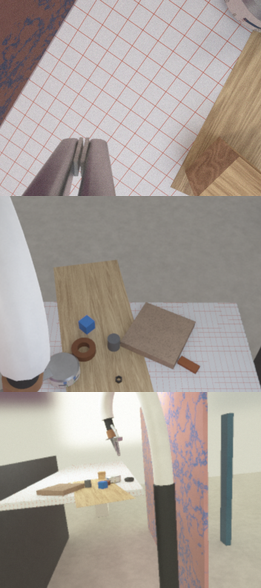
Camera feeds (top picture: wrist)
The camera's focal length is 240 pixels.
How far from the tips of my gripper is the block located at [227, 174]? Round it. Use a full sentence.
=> The gap from the gripper tips to the block located at [227, 174] is around 0.13 m.
